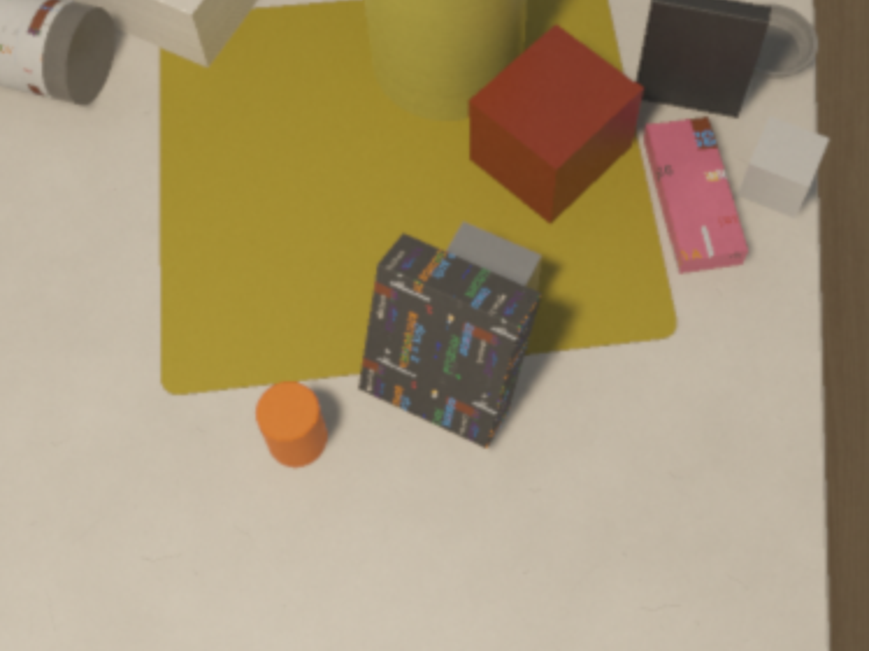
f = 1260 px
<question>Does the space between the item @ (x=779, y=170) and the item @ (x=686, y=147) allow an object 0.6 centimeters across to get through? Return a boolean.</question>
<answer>true</answer>
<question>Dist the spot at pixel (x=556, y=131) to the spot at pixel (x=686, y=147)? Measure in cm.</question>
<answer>~9.2 centimeters</answer>
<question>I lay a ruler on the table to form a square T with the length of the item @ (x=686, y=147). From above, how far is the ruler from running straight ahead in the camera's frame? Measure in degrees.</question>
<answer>~82 degrees</answer>
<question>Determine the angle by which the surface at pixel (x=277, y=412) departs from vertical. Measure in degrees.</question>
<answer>~90 degrees</answer>
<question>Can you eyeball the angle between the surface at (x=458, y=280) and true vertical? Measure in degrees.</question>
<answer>~68 degrees</answer>
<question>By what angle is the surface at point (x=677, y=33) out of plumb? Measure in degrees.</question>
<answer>~0 degrees</answer>
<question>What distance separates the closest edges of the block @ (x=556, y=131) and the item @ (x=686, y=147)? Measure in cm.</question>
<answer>~0.8 centimeters</answer>
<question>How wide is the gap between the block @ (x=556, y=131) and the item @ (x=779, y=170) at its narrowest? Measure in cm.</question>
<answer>~7.0 centimeters</answer>
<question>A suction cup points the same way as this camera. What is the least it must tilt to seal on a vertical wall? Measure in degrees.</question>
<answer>~65 degrees</answer>
